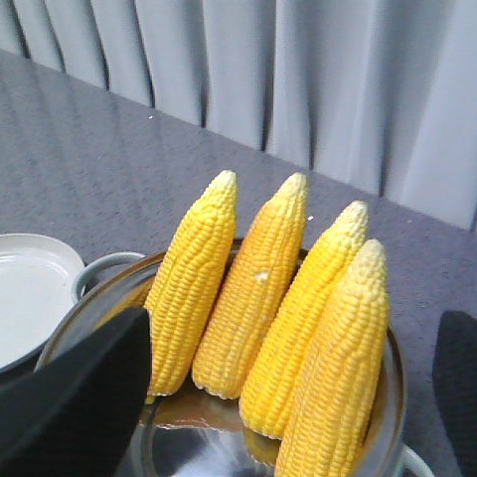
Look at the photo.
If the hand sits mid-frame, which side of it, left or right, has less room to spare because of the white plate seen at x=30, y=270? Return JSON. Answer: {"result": "left"}
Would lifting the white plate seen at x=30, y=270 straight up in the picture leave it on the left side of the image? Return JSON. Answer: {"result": "yes"}
